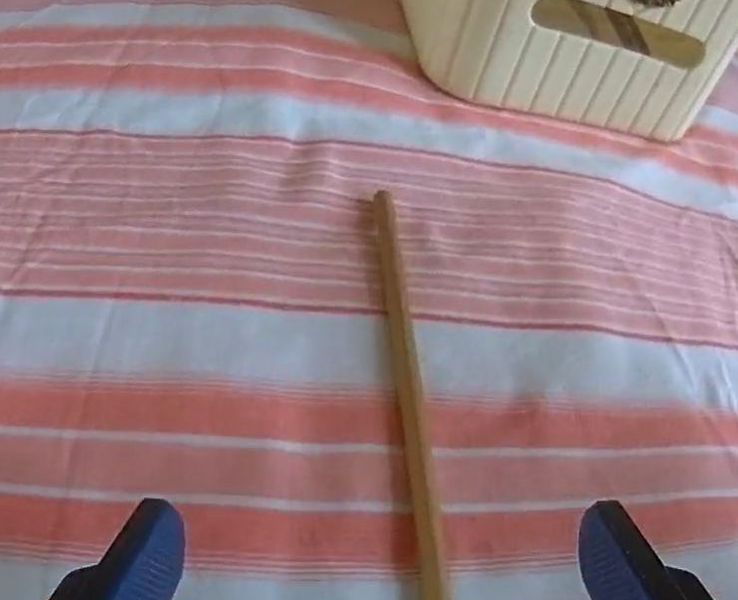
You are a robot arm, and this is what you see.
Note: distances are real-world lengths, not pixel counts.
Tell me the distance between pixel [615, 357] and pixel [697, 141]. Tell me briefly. Close to 19.4 centimetres.
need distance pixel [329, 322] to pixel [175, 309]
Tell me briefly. About 4.8 centimetres, straight-line.
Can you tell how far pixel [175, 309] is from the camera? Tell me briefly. Somewhere near 18.3 centimetres.
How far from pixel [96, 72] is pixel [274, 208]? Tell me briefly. Somewhere around 11.8 centimetres.
